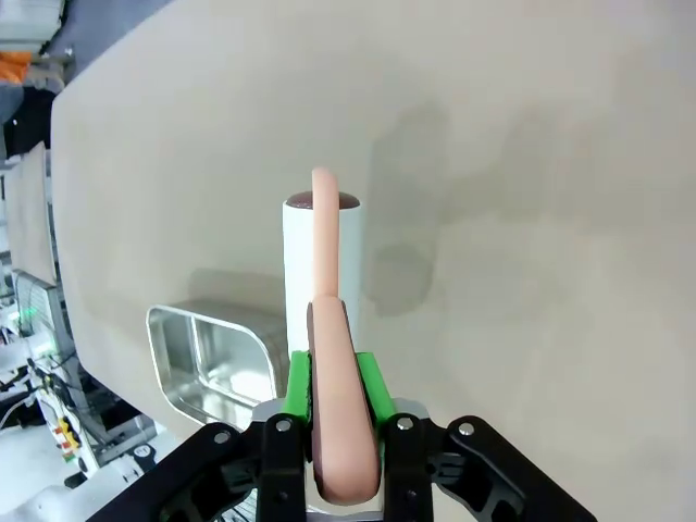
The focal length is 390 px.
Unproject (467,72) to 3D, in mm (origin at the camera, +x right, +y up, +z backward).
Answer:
(76, 126, -223)

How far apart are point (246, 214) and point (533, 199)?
0.247 m

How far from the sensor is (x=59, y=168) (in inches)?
24.59

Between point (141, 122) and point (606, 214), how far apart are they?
49.5cm

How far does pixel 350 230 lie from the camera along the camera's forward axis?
0.638 ft

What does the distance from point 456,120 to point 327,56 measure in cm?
11.5

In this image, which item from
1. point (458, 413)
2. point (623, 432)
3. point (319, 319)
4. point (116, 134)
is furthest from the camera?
point (116, 134)

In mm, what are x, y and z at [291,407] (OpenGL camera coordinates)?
(-17, -41, -111)

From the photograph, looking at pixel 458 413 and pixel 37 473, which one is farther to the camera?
pixel 37 473

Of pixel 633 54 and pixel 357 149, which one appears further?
pixel 357 149

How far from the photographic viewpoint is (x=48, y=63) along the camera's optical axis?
2319 mm

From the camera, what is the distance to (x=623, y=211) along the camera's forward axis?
192mm

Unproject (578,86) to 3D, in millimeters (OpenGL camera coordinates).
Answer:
(136, 108, -189)

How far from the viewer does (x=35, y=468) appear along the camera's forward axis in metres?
1.640

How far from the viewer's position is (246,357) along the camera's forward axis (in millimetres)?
396

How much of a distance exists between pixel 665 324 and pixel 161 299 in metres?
0.527

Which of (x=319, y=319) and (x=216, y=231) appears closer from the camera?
(x=319, y=319)

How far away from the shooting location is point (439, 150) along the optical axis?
247 millimetres

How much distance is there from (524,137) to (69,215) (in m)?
0.773

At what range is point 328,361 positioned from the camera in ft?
0.424

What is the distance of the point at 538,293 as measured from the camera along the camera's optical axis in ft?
0.763

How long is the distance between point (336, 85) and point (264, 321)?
20.2cm

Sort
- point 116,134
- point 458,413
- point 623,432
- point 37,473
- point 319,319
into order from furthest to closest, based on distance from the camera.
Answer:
point 37,473 > point 116,134 > point 458,413 > point 623,432 > point 319,319
